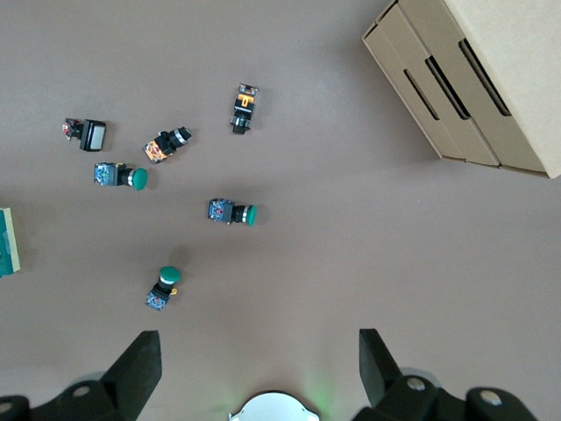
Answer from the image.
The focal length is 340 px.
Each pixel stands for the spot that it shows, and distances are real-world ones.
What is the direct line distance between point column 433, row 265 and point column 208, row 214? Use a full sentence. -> In the real scene, point column 433, row 265 and point column 208, row 214 are separated by 16.8 inches, point to point.
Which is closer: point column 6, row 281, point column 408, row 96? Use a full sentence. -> Comparing point column 6, row 281 and point column 408, row 96, the smaller distance from the camera belongs to point column 408, row 96.
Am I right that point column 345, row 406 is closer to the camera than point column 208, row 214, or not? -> nope
